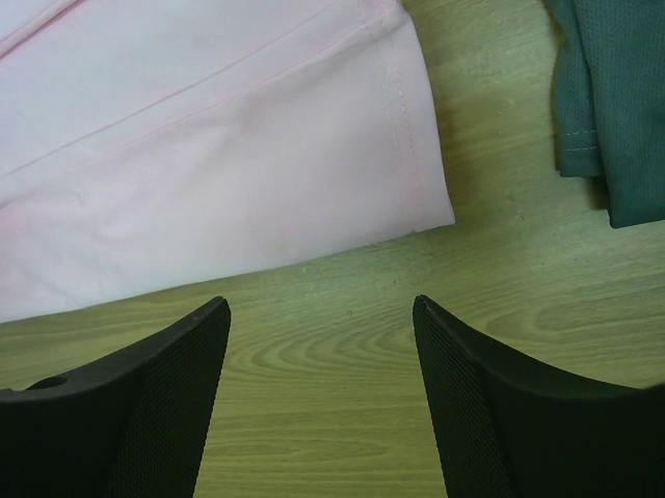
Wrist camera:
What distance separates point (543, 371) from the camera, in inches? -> 3.1 inches or so.
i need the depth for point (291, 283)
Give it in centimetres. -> It's about 24.1 centimetres away.
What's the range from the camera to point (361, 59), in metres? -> The depth is 0.188 metres.
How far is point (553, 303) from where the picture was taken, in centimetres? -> Roughly 19.8 centimetres from the viewpoint.
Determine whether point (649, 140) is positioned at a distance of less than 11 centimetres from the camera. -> no
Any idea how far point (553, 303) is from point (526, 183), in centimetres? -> That's roughly 6.1 centimetres.
